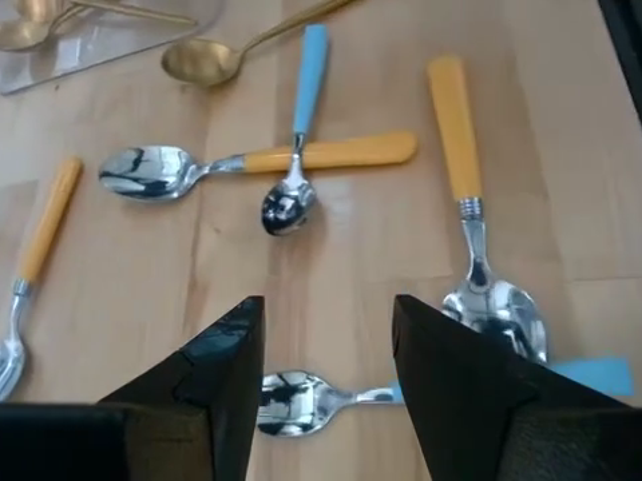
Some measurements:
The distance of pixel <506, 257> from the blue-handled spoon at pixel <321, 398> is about 10.6 cm.
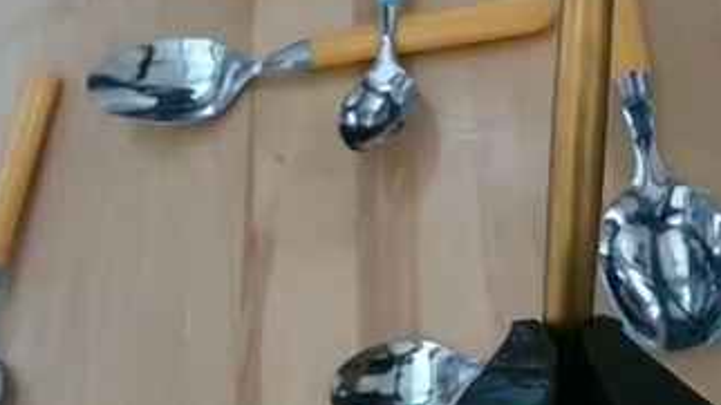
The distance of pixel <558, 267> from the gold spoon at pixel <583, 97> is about 2.5 cm.
